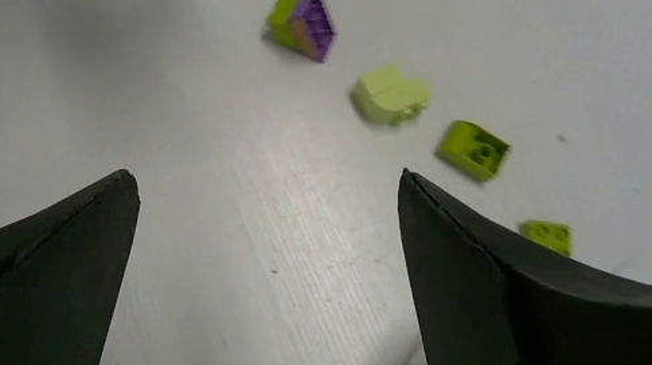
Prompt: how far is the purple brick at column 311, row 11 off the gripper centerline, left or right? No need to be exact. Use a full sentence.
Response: The lateral shift required before the jaws line up with the purple brick at column 311, row 11 is 0.02 m right.

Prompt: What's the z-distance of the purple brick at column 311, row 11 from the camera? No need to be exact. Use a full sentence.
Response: The camera is separated from the purple brick at column 311, row 11 by 0.42 m.

